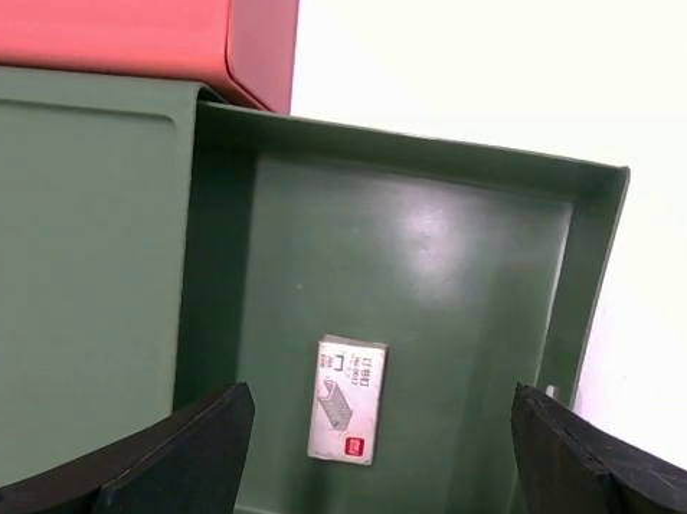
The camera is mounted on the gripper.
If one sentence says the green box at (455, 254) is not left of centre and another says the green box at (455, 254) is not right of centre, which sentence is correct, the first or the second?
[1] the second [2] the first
2
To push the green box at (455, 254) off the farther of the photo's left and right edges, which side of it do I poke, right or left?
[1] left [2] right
2
